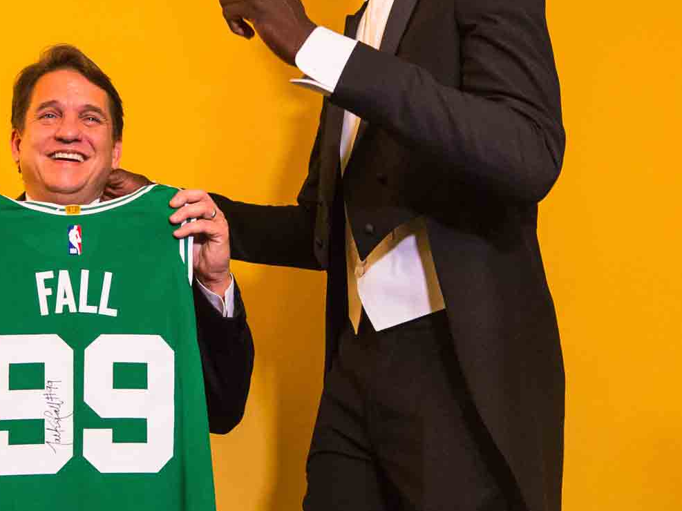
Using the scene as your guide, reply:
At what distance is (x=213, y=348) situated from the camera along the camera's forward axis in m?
1.75

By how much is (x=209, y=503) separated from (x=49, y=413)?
0.26m

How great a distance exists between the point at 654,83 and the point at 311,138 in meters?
0.84

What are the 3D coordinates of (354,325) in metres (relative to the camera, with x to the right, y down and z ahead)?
(0.02, 0.11, 1.82)

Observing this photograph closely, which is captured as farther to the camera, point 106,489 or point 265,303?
point 265,303

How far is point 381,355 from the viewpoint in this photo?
1.70 metres

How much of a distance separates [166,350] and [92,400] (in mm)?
129

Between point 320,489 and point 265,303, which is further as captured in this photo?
point 265,303

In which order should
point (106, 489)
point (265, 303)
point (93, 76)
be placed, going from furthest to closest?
point (265, 303)
point (93, 76)
point (106, 489)

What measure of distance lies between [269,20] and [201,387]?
0.57 m

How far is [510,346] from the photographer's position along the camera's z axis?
5.33 ft

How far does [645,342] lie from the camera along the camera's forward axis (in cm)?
275

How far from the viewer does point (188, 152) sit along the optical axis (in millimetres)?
2801

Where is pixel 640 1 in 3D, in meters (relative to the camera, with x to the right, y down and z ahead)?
(0.73, -0.63, 2.89)

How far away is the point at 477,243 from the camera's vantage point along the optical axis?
5.41ft

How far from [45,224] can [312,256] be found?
59 centimetres

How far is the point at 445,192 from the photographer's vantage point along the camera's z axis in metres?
1.67

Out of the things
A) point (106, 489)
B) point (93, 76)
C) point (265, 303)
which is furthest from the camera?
point (265, 303)

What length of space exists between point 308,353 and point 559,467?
3.69ft

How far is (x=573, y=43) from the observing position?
2871mm

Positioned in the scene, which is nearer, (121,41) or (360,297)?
(360,297)

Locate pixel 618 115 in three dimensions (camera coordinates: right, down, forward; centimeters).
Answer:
(66, -34, 285)

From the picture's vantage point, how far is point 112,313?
62.9 inches
